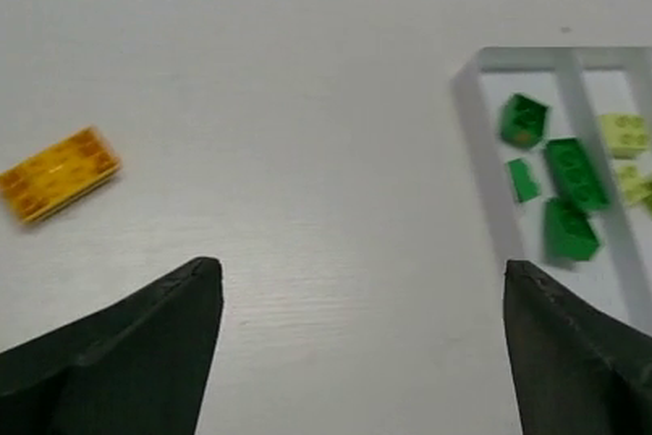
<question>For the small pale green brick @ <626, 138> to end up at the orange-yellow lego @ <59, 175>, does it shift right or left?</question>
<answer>Left.</answer>
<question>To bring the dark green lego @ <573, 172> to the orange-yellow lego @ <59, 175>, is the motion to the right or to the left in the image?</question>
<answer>Left.</answer>
